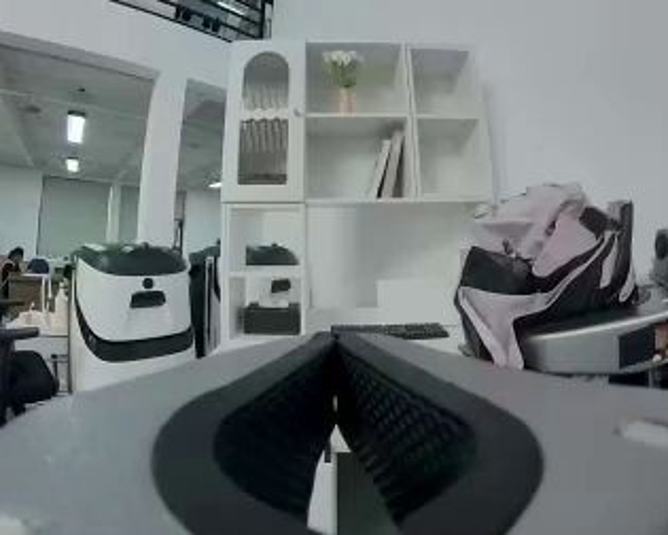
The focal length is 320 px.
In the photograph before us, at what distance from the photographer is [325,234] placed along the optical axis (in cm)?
195.2

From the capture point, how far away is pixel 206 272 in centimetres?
192.8

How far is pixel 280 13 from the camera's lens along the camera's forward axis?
2.257m

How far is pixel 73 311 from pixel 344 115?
153.7 cm

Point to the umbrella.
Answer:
(548, 268)

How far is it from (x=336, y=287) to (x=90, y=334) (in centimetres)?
128.0

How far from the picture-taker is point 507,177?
43.19 inches

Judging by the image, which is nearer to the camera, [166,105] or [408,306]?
[408,306]

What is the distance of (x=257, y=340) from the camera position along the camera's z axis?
115.9 centimetres

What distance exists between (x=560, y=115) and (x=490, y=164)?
33.1 cm

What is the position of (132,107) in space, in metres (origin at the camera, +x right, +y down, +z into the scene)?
(-2.254, -1.659, 2.856)

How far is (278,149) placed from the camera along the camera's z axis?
1.062m

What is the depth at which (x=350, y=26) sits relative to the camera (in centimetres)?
165.8

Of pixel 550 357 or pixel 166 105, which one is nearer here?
pixel 550 357

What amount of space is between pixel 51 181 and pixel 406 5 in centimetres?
590.2

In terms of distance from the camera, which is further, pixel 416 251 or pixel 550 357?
pixel 416 251

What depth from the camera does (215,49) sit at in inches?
83.09

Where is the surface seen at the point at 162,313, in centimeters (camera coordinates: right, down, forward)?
(-79.2, 24.0, 142.3)
